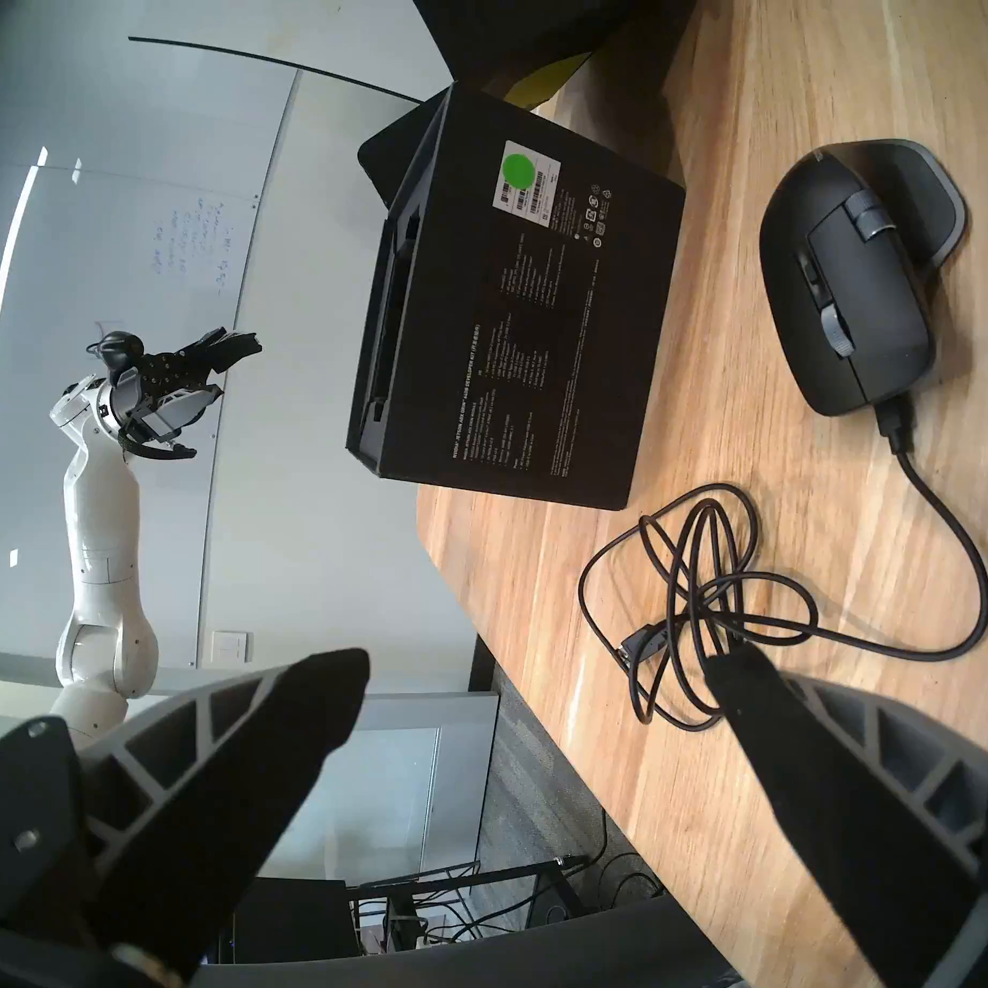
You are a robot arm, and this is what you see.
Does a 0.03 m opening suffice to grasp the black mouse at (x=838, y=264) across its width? nope
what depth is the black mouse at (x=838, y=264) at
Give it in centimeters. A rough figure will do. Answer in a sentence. The distance from the camera to the black mouse at (x=838, y=264) is 17 cm.
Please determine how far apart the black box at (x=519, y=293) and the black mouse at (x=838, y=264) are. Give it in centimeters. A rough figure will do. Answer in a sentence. The segment joining the black box at (x=519, y=293) and the black mouse at (x=838, y=264) has a length of 16 cm.
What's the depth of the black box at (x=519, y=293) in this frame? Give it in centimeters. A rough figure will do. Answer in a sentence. Along the camera's viewing axis, the black box at (x=519, y=293) is 28 cm out.
